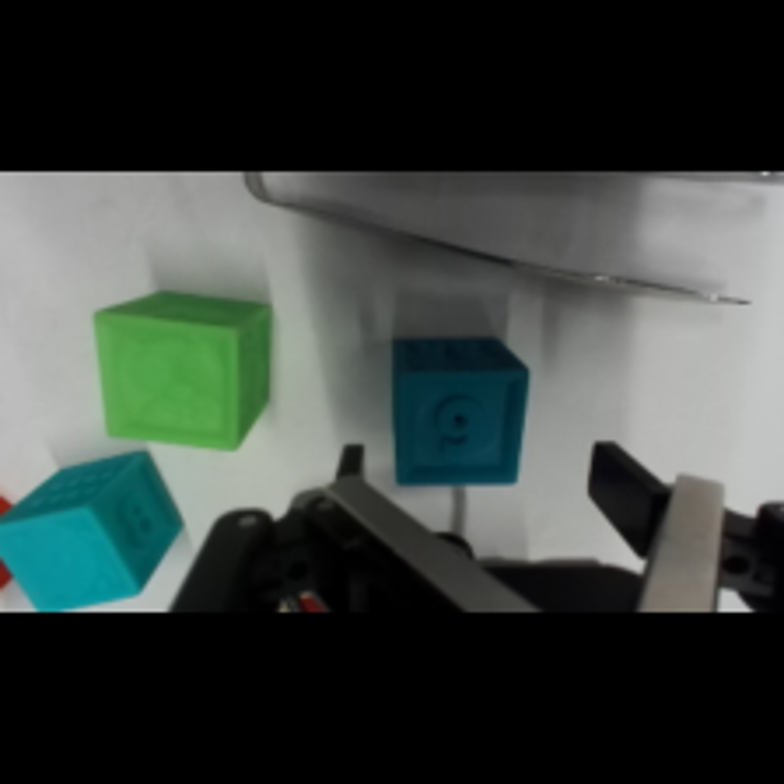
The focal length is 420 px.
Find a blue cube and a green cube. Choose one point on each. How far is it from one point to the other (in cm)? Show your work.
Blue cube: pixel (460, 407), depth ≈ 17.6 cm
Green cube: pixel (176, 369), depth ≈ 17.2 cm
Gap across the image ≈ 11.7 cm
Depth gap = 17.6 - 17.2 = 0.4 cm
Straight-line distance = √(gap across the image² + depth gap²) = √(11.7² + 0.4²) = 11.7 cm
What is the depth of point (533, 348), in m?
0.219
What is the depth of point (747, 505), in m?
0.255
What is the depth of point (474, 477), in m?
0.187
